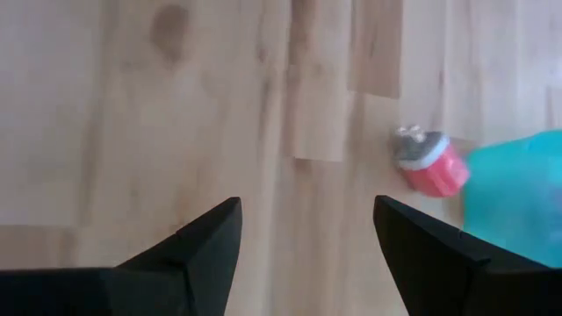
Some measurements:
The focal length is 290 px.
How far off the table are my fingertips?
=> 56 millimeters
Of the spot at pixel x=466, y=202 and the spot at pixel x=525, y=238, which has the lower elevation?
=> The spot at pixel x=466, y=202
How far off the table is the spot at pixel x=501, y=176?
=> 30 millimeters
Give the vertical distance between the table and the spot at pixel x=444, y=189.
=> 25 millimeters
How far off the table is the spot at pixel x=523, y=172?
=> 44 millimeters
